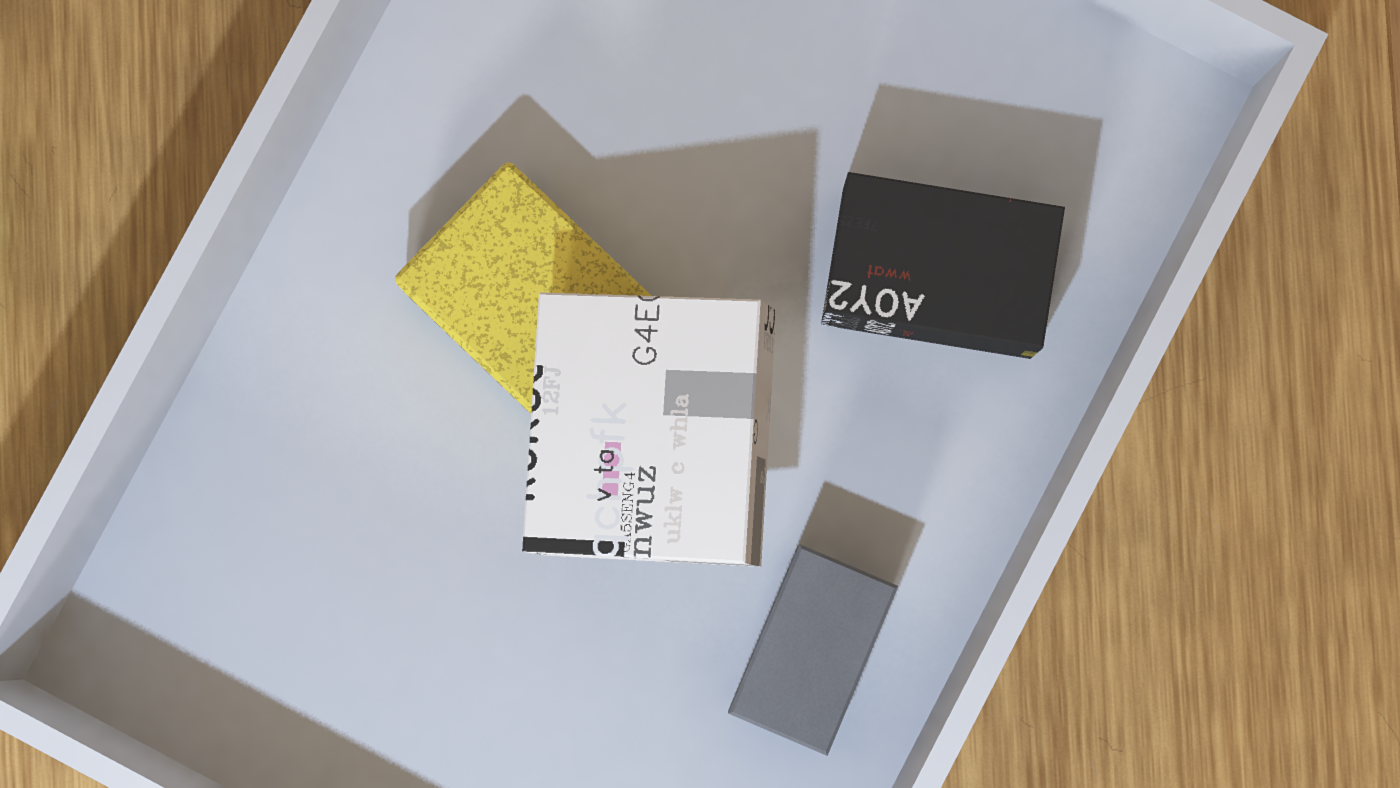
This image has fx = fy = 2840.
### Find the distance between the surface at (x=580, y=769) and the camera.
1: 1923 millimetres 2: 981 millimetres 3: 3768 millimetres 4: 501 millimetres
2

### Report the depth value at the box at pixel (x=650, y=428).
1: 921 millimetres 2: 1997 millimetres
1

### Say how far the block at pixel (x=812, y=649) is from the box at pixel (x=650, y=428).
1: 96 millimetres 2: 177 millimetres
1

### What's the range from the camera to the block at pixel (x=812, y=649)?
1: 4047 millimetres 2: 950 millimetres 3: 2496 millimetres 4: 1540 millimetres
2

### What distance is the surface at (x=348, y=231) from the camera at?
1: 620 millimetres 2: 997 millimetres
2

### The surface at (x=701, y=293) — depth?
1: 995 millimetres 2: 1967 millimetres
1

